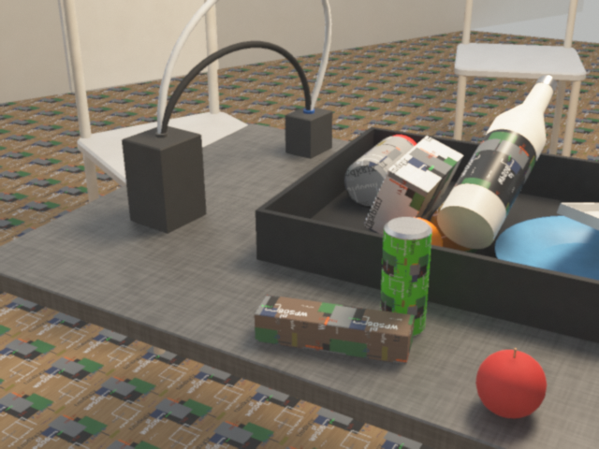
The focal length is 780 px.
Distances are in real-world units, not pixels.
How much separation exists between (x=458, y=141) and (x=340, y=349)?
55.2 centimetres

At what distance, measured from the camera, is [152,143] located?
1.125m

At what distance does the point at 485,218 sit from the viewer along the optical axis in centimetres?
95.3

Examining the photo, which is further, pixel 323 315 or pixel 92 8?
pixel 92 8

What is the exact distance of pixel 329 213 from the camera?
1.215m

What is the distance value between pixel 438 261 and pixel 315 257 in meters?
0.170

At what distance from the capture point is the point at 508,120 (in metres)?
1.048

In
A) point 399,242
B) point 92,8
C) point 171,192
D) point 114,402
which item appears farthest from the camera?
point 92,8

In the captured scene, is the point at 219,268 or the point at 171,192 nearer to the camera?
the point at 219,268

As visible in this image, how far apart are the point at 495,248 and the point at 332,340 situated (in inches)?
12.25

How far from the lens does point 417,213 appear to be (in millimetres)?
1078

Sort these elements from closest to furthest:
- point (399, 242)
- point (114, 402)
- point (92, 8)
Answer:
point (399, 242)
point (114, 402)
point (92, 8)

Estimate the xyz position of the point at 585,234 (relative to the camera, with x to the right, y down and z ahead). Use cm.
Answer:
(41.0, 1.4, 112.2)

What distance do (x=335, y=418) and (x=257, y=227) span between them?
2.639 feet

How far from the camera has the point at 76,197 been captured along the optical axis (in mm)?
2863

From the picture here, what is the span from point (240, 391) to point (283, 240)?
86.1 centimetres

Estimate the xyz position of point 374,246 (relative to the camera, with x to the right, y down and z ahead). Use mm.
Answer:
(95, 28, 986)

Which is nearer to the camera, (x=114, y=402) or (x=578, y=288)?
(x=578, y=288)

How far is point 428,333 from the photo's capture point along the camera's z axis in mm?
915

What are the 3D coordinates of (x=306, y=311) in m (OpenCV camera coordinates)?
(0.008, 0.099, 0.891)

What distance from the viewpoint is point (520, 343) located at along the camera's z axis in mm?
894

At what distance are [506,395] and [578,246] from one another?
0.425m

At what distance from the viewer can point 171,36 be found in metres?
2.095
